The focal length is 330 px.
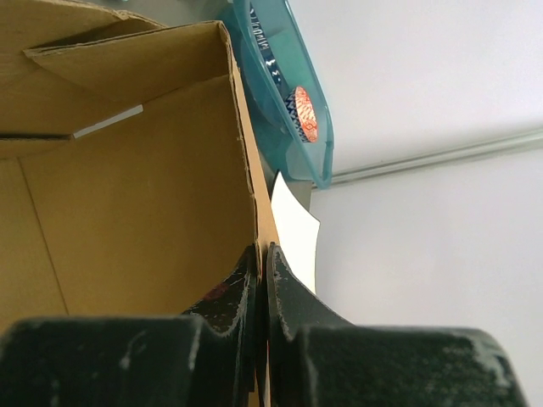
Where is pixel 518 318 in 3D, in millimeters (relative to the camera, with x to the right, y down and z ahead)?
(388, 176, 515)

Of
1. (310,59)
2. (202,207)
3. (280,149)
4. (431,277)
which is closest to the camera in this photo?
(202,207)

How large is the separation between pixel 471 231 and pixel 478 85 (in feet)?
0.947

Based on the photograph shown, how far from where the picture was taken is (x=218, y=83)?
16.5 cm

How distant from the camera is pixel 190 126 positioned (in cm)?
17.6

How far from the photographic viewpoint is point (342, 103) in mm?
733

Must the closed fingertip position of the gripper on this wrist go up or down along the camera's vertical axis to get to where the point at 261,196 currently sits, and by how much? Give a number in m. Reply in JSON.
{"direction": "up", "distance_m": 0.024}

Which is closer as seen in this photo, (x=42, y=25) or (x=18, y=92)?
(x=42, y=25)

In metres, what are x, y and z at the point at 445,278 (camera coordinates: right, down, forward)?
(0.317, 0.132, 0.602)

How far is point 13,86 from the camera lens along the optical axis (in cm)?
13.7

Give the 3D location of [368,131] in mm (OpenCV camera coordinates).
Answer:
(227, -174, 775)

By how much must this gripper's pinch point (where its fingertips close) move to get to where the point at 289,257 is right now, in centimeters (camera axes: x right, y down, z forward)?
(3.6, 6.9, 43.3)

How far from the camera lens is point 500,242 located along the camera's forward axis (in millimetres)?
602

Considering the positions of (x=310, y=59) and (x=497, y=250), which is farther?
(x=310, y=59)

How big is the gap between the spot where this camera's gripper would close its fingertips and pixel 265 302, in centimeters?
5.7

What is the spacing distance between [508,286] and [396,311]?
186 mm

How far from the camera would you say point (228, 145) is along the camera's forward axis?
0.565 ft

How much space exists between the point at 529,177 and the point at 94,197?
30.52 inches

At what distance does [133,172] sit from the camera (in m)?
0.190

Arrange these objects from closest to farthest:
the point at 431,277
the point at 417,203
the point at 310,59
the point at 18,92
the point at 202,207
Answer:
the point at 18,92 → the point at 202,207 → the point at 431,277 → the point at 310,59 → the point at 417,203

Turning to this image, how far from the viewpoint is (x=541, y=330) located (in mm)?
495

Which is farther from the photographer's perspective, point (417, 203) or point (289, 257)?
point (417, 203)

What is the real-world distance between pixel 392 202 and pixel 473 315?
0.978 feet

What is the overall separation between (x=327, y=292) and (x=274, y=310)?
2.086 feet

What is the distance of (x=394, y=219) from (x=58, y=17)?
28.24 inches

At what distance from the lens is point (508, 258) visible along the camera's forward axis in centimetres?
57.8

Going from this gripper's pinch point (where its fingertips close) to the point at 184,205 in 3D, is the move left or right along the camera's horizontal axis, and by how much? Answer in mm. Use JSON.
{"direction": "left", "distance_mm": 45}
